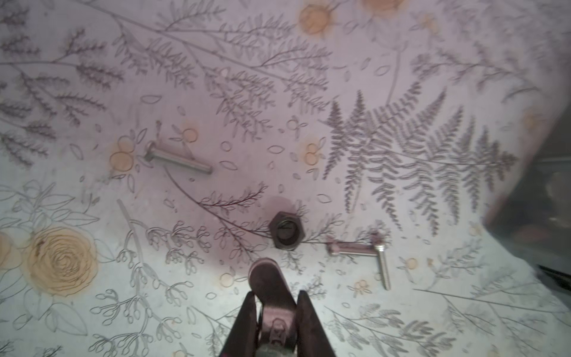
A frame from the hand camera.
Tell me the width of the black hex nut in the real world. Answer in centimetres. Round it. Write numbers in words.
Two centimetres.
